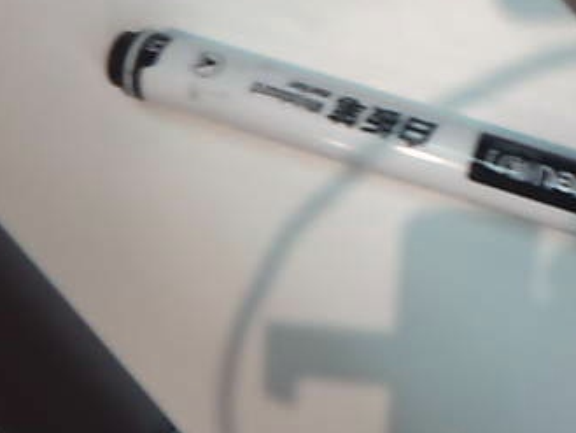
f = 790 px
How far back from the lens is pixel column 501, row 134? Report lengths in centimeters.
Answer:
16
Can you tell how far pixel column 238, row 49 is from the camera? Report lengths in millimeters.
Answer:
175
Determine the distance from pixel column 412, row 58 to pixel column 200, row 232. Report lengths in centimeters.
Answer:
7
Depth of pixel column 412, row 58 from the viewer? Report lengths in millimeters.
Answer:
164
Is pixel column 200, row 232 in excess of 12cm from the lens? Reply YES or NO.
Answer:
YES
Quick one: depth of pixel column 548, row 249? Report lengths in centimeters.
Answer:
16
